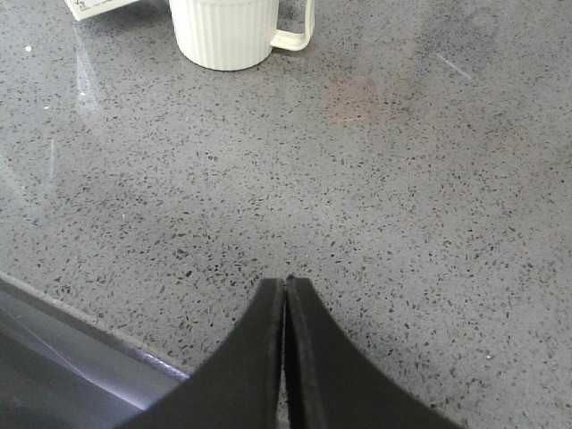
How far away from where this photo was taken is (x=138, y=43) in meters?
0.33

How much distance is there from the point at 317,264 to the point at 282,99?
13.1 cm

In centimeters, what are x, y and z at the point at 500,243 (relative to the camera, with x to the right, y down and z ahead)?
(12.7, 2.3, 25.8)

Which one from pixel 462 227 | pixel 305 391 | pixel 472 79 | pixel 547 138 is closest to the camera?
pixel 305 391

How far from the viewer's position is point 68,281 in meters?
0.23

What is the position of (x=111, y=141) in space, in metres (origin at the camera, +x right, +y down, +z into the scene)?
(-0.108, -0.039, 0.279)

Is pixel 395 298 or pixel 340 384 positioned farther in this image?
pixel 395 298

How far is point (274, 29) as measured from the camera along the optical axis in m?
0.32

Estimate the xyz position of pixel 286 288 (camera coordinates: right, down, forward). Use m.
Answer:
(0.001, 0.020, 0.106)

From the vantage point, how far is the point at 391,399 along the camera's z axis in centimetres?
6.3

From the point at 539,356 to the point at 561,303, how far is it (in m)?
0.04

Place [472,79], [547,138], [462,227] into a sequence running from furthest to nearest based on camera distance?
[472,79]
[547,138]
[462,227]

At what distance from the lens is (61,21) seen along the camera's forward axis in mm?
336

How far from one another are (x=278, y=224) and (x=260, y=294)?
153mm

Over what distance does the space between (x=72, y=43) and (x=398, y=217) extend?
263 mm

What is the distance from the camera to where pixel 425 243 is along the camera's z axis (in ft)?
0.83

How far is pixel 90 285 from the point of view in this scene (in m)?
0.23

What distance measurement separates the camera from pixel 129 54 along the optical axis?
324 millimetres

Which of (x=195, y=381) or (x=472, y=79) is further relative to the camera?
(x=472, y=79)

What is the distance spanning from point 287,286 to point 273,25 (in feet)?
0.85

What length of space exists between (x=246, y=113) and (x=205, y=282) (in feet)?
0.42

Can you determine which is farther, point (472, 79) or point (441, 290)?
point (472, 79)

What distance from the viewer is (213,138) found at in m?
0.29
